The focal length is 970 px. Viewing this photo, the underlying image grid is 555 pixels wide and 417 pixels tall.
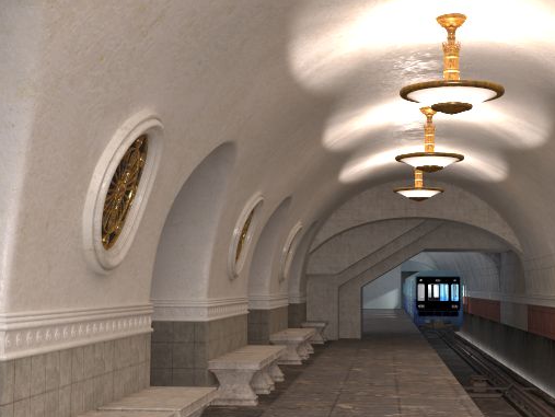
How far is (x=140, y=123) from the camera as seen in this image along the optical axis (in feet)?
22.1

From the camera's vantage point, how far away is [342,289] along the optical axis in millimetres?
26085

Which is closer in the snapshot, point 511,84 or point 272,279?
point 511,84

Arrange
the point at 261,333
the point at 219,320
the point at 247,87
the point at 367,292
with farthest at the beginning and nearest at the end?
the point at 367,292
the point at 261,333
the point at 219,320
the point at 247,87

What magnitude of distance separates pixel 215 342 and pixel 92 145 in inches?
235

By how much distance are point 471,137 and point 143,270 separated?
9299mm

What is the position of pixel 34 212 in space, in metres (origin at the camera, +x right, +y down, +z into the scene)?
(-1.39, 0.03, 5.63)

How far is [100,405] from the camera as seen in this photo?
23.3 feet

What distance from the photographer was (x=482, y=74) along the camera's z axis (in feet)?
38.6

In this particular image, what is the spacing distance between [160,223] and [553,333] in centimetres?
1372

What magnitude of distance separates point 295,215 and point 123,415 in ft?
37.0

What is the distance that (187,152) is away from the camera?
8.57 meters

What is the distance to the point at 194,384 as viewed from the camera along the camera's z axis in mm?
11247

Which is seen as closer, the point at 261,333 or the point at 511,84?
the point at 511,84

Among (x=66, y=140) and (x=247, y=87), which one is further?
(x=247, y=87)

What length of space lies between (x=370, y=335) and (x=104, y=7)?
23.0 metres

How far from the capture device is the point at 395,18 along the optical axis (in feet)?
30.3

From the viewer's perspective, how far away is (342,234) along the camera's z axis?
80.8 feet

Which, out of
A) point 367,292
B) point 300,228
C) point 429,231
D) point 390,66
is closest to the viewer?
point 390,66

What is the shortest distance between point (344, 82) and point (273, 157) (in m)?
1.56

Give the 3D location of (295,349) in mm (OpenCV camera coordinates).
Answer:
(315, 2510, 17254)

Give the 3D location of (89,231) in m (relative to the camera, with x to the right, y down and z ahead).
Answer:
(-1.26, 0.15, 6.53)

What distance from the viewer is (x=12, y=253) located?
17.8 feet
